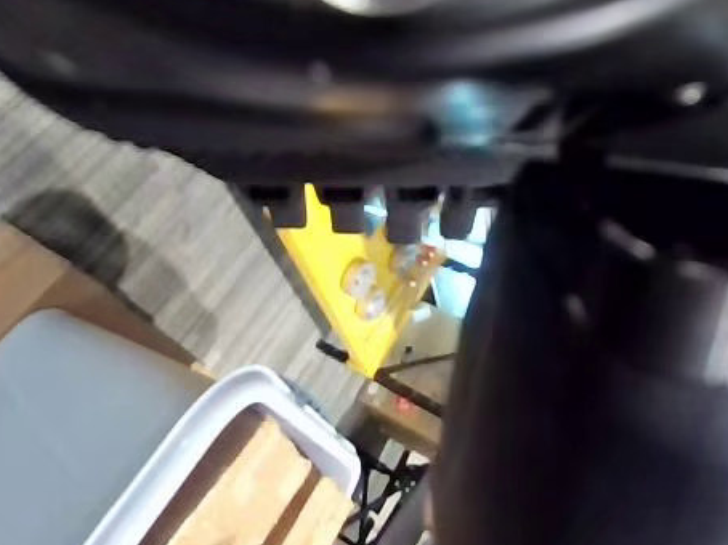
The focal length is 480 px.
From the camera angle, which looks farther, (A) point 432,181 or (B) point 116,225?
(B) point 116,225

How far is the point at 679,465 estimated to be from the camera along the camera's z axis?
0.148 feet

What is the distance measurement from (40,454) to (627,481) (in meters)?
0.541

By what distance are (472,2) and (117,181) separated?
3.032 ft

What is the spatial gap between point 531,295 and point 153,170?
95.7 centimetres

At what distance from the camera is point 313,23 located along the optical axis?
1.77 inches

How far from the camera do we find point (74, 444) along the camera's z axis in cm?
43.7

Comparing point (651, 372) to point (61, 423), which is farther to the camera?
point (61, 423)

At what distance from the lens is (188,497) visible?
397 millimetres

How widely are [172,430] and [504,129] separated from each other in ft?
1.309

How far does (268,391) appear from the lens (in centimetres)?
41.9

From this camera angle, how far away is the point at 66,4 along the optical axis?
4.3 centimetres

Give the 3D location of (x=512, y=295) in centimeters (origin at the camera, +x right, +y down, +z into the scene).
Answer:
(1.7, 0.3, 5.5)

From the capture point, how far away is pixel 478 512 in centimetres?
6.1

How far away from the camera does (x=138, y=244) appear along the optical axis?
92.9 centimetres

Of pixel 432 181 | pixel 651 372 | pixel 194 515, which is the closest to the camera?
pixel 651 372

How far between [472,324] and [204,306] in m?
1.162

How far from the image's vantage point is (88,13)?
0.044 m

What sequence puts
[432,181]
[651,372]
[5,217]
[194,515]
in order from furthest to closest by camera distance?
[5,217], [194,515], [432,181], [651,372]

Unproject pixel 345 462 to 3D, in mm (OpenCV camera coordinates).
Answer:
(-23, 232, 577)

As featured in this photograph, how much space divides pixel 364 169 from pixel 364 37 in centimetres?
2.2

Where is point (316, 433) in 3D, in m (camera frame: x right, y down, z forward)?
(-0.050, 0.171, 0.501)

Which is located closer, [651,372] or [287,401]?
[651,372]
